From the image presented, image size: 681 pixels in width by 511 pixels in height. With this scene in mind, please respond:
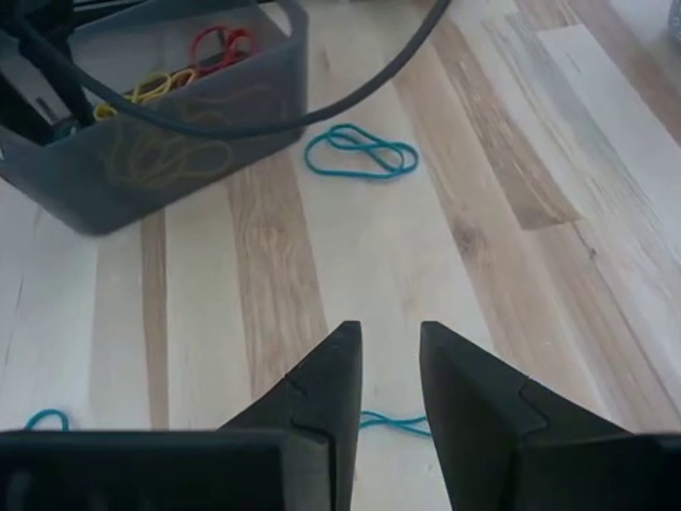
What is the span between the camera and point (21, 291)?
11.14 inches

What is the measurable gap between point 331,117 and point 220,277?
142 millimetres

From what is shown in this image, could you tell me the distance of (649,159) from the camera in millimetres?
309

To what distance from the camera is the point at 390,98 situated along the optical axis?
352mm

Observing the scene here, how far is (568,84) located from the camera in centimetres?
35.0

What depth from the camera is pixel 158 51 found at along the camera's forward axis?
389 mm

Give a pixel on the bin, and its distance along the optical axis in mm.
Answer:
[212, 148], 295 mm

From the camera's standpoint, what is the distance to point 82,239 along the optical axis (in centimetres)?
30.1

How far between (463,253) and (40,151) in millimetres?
237

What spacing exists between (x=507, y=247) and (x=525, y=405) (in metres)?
0.23

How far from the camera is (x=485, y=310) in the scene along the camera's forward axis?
0.856 feet

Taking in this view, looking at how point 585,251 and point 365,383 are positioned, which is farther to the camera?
point 585,251

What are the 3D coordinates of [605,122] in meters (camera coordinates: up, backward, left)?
(0.096, -0.329, -0.192)

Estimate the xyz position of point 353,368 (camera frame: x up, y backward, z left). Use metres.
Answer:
(-0.020, -0.081, -0.002)

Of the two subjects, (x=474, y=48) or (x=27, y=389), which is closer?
(x=27, y=389)

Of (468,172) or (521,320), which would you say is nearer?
(521,320)

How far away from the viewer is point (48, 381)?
9.97 inches

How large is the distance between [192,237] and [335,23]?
0.780 feet
